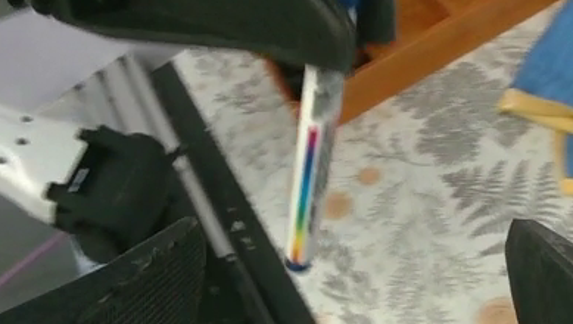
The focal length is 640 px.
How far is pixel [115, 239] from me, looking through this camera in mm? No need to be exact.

458 millimeters from the camera.

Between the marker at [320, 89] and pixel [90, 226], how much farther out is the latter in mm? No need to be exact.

I'd say 288 millimeters.

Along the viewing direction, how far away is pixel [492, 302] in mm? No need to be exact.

Its depth is about 449 millimeters.

